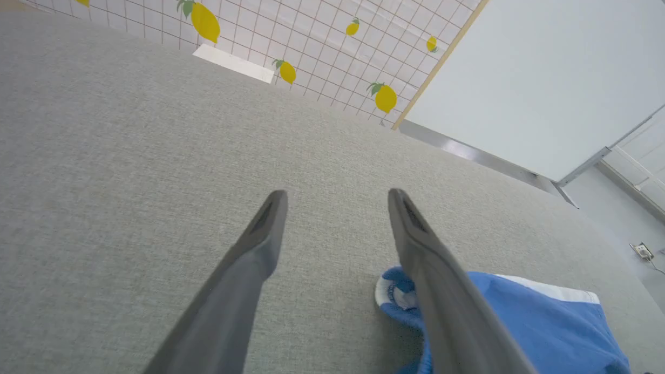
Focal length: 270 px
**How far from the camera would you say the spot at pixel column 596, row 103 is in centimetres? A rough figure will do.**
111

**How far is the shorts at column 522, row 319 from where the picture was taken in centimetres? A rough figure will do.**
19

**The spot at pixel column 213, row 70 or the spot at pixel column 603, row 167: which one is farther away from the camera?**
spot at pixel column 603, row 167

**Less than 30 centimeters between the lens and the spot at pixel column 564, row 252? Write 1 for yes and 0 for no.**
0

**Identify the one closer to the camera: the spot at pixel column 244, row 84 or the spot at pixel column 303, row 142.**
spot at pixel column 303, row 142

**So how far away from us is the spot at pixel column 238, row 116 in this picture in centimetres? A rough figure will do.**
27

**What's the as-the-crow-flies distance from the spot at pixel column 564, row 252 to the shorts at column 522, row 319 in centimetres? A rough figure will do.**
26

